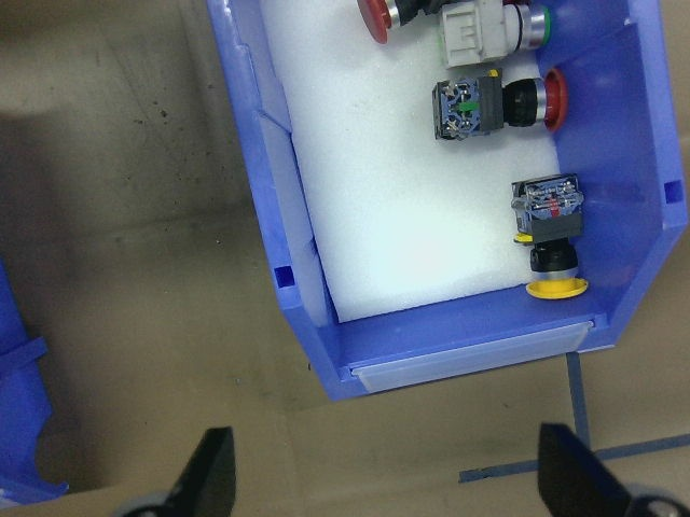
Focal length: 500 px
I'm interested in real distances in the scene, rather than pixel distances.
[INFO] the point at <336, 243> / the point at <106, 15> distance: 9.1 inches
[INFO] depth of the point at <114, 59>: 14.2 inches
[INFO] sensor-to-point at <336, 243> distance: 14.2 inches
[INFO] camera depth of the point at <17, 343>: 14.8 inches
